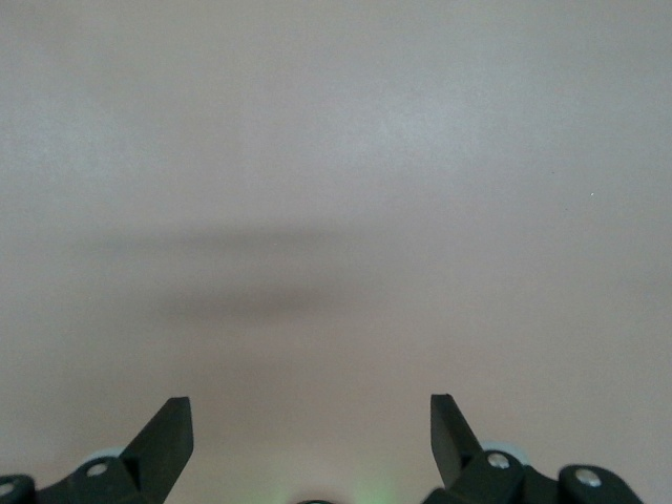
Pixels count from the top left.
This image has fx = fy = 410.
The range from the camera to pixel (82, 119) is 57.7 cm.
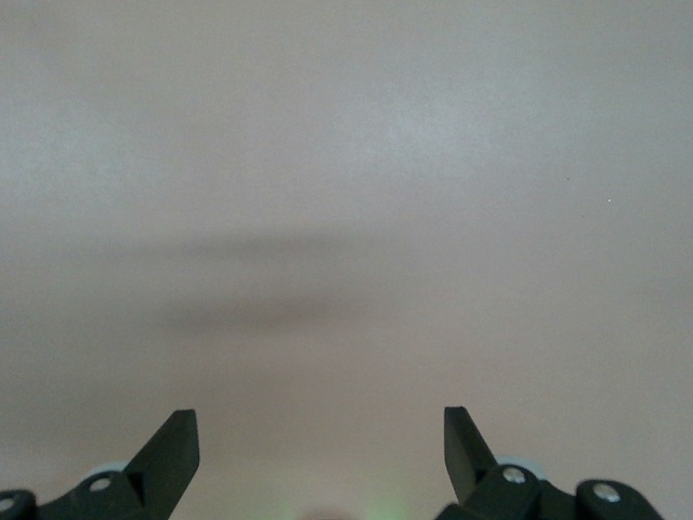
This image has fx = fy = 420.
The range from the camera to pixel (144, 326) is 62.7 cm.
